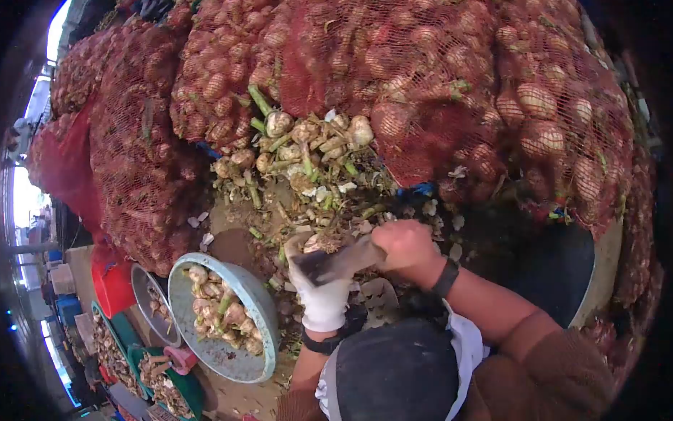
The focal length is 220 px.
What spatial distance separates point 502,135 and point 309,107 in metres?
0.360

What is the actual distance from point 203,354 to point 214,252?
13.65 inches

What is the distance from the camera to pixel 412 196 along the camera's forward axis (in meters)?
0.477

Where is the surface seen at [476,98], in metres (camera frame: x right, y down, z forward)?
(0.223, -0.178, 0.266)

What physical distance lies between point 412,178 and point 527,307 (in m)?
0.308

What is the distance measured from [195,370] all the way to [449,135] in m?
1.248

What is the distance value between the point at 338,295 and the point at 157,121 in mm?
515

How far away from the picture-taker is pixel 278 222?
55.8 centimetres

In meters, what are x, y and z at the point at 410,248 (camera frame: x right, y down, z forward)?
(0.097, 0.049, 0.278)

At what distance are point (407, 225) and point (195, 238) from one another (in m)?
0.637

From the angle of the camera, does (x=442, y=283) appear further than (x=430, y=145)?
No

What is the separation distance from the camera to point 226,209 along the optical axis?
1.919 feet

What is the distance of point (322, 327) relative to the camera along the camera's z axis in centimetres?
26.3

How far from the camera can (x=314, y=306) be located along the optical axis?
0.267 meters

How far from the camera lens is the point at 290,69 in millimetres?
375

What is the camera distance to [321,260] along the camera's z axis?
259 mm

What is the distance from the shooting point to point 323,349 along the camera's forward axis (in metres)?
0.265

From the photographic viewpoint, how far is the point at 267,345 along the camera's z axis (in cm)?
38.9

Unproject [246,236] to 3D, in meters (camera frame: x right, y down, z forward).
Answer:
(-0.255, 0.073, 0.589)
